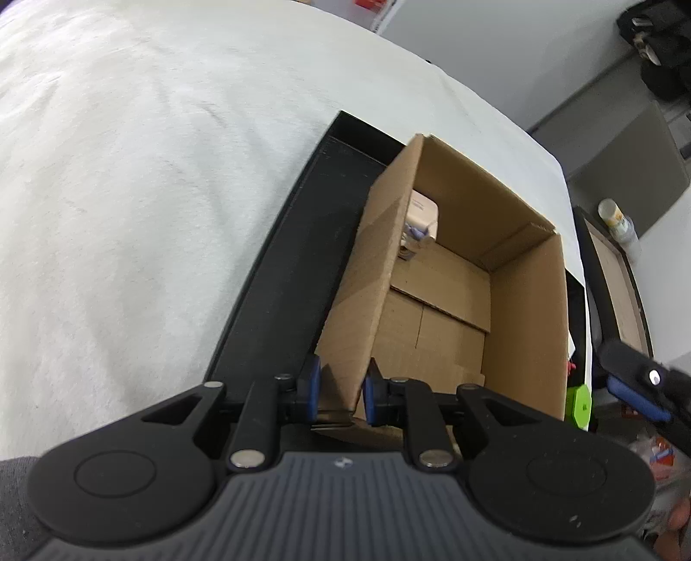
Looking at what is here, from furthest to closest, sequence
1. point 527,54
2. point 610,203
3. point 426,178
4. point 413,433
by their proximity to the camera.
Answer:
point 527,54
point 610,203
point 426,178
point 413,433

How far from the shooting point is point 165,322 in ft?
0.58

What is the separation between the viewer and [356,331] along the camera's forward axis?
0.465 feet

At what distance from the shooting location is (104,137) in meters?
0.19

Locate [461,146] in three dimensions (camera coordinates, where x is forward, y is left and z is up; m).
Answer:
(0.385, -0.161, 0.193)

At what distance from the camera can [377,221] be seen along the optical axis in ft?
0.61

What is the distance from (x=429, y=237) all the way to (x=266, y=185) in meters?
0.13

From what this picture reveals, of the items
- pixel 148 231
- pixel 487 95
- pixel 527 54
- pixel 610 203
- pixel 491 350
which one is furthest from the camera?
pixel 487 95

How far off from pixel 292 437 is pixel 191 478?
0.14m

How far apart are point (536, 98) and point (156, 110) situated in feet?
5.20

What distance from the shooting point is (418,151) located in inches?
7.00

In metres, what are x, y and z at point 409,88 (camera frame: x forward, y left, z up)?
(0.385, -0.095, 0.284)

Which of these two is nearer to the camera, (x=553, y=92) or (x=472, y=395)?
(x=472, y=395)

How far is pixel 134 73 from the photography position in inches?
8.77

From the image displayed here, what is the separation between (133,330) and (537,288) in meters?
0.28

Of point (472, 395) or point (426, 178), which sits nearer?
point (472, 395)

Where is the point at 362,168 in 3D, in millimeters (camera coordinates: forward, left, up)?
(286, -18, 113)

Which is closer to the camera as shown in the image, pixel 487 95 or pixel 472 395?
pixel 472 395

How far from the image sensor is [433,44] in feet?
3.49

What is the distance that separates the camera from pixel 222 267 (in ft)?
0.67

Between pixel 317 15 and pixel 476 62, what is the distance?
3.613ft

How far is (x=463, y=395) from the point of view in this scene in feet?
0.29

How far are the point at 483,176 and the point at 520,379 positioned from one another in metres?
0.14
